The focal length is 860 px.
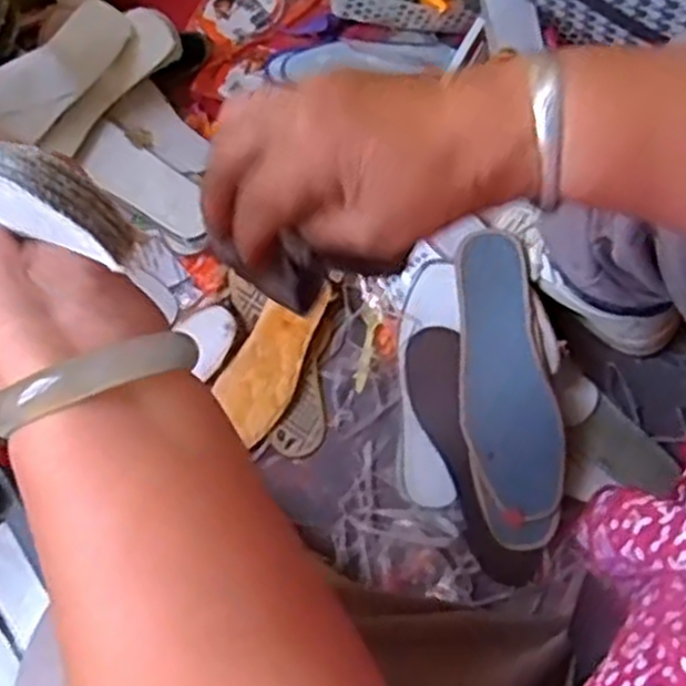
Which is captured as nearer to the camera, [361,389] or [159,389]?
[159,389]

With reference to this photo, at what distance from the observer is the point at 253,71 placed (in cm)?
88.8

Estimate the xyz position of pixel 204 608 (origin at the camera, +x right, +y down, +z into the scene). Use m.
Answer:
(-0.043, 0.080, 0.271)

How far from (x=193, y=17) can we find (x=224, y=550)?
772mm

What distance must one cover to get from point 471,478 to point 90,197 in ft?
1.959

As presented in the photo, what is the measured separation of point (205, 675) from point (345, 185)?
16.3 centimetres

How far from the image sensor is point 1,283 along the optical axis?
298 mm

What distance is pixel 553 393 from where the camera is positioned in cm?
78.9

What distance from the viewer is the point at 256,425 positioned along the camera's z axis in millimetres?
814

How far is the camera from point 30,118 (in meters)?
0.765

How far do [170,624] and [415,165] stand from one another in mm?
168

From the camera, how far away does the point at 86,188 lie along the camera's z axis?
257mm

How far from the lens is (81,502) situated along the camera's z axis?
276 millimetres

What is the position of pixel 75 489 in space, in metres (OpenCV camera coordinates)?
(-0.085, 0.045, 0.276)

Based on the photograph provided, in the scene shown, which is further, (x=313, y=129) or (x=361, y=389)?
(x=361, y=389)

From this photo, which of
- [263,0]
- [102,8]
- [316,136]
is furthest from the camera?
[263,0]

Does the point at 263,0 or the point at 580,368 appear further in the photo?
the point at 263,0

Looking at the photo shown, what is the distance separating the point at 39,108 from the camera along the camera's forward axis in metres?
0.768

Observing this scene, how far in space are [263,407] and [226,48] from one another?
39.6cm

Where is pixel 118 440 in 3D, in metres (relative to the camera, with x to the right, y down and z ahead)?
(-0.073, 0.030, 0.279)

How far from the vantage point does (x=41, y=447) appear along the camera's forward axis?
284mm

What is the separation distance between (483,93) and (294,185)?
7.4 centimetres

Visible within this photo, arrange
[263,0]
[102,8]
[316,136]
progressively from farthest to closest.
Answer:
[263,0], [102,8], [316,136]
